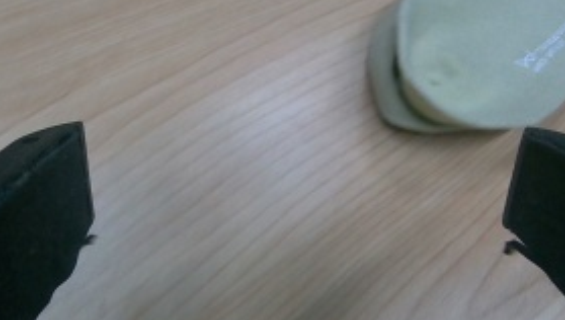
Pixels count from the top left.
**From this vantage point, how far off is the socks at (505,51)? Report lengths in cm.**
The camera is 19.3 centimetres from the socks at (505,51).

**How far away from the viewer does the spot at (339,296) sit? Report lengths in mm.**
The depth is 131 millimetres.

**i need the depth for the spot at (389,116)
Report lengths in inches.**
Depth: 6.4 inches.

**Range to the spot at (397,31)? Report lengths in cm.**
Around 17.2 centimetres.

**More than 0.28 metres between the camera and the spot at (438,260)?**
No

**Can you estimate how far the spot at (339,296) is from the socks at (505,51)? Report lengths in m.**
Somewhere around 0.134 metres.

